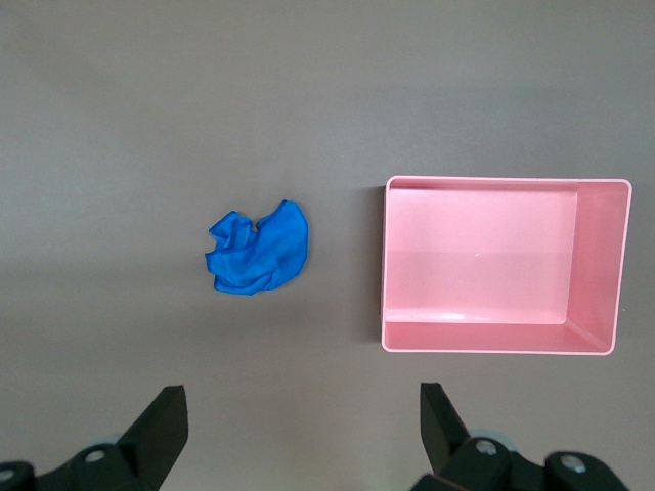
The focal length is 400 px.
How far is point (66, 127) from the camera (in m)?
0.616
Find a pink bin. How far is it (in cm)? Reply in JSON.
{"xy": [501, 265], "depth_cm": 62.6}
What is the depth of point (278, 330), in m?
0.654
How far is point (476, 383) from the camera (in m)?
0.657
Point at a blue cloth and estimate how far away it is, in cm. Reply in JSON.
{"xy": [251, 261], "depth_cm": 60.6}
